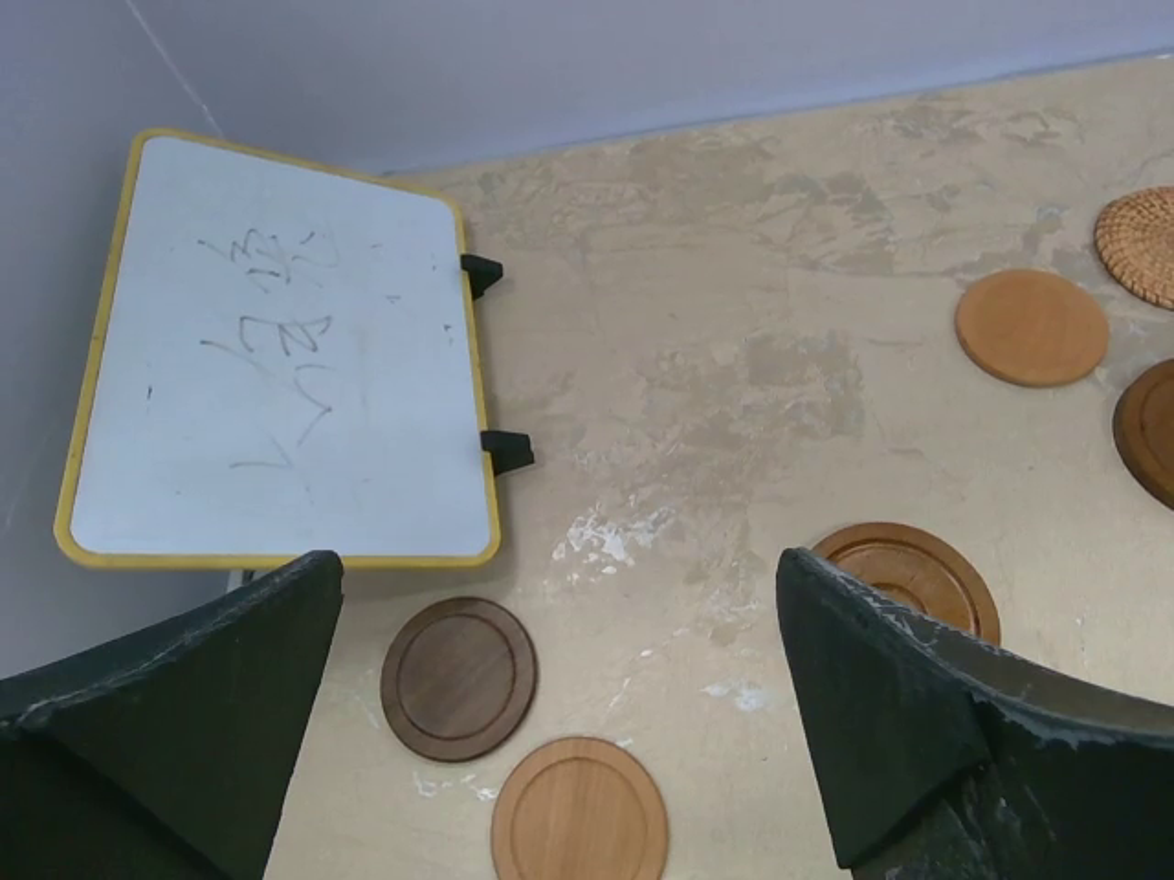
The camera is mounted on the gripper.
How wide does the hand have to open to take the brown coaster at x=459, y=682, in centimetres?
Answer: 8.9 centimetres
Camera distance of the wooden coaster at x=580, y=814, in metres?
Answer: 0.362 metres
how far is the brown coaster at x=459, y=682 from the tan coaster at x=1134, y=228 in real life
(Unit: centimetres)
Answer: 53.2 centimetres
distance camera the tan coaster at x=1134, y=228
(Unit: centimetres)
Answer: 48.1 centimetres
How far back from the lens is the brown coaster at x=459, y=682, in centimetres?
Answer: 39.9 centimetres
